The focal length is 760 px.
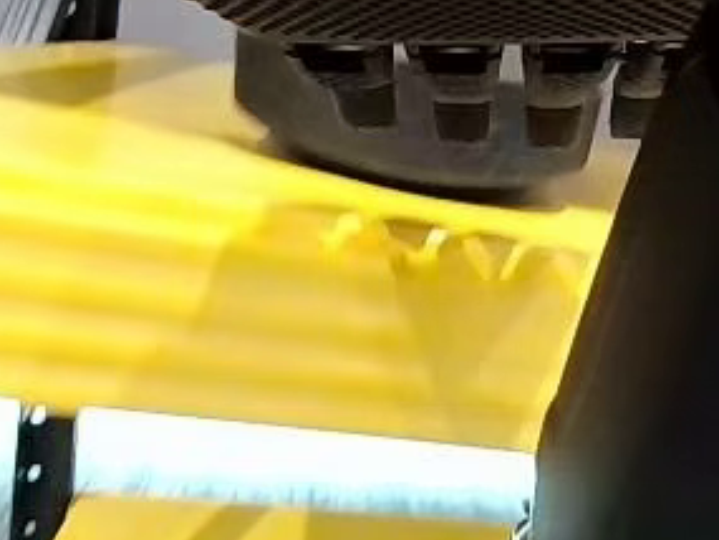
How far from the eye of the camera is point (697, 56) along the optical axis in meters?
0.061

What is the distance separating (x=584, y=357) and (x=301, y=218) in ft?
0.383

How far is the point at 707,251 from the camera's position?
0.058 m

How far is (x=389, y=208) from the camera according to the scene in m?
0.191

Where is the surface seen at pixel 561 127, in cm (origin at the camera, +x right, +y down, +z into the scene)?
(4.4, -3.1, 16.1)

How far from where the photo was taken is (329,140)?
0.251 m

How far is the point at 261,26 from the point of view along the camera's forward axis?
0.322ft

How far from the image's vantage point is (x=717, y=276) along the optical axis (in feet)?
0.189

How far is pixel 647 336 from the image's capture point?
0.214 ft

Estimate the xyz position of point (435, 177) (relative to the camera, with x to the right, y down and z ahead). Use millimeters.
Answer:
(23, -28, 236)

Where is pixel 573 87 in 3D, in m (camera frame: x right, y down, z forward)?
(0.035, -0.030, 0.121)

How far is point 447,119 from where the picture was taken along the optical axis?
16.4 centimetres

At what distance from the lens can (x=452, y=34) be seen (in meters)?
0.095
